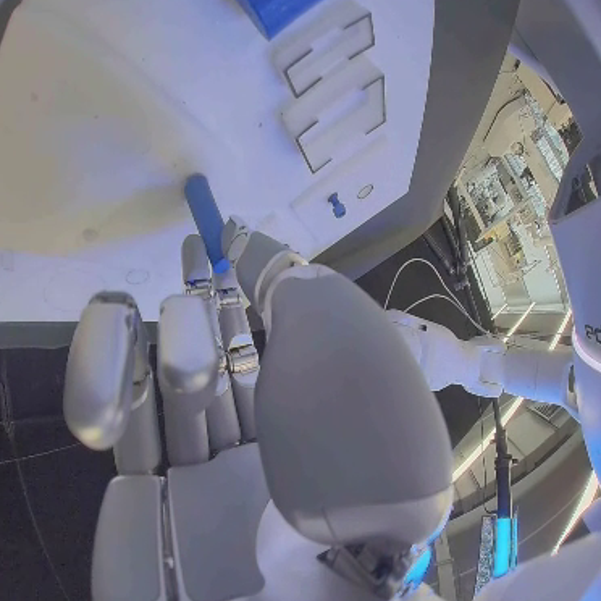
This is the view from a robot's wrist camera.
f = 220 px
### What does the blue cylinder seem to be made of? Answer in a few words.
plastic

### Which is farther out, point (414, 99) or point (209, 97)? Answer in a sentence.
Out of point (414, 99) and point (209, 97), the one further from the camera is point (414, 99).

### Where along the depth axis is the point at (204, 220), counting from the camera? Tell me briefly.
The camera depth at the point at (204, 220) is 117 mm.

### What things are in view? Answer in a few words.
robot hand, blue cylinder, small blue piece, white table, cables

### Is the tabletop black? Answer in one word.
no

